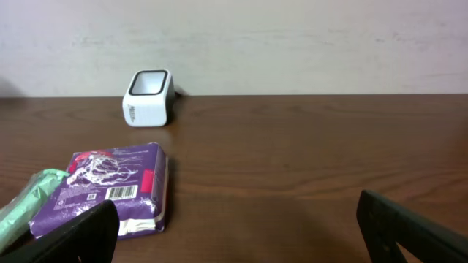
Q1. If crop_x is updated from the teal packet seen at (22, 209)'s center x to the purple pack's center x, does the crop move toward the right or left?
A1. right

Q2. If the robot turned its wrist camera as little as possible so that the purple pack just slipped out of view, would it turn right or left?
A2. right

